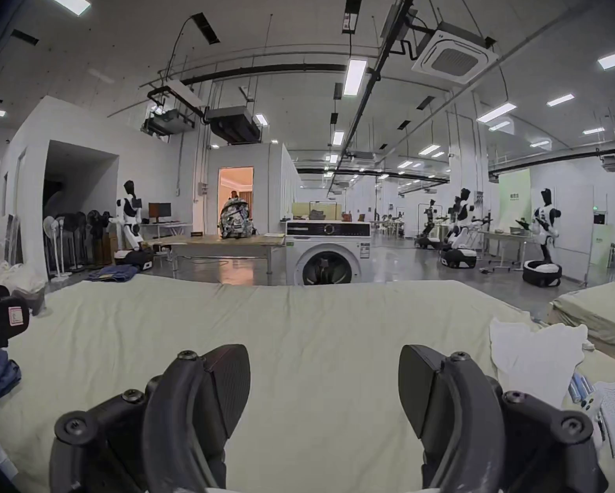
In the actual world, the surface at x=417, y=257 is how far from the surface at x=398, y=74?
5.27 m
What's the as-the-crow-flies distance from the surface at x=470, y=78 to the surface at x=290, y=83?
5.33 m
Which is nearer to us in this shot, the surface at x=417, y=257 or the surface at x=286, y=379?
The surface at x=286, y=379
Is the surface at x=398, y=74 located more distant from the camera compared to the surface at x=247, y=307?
Yep
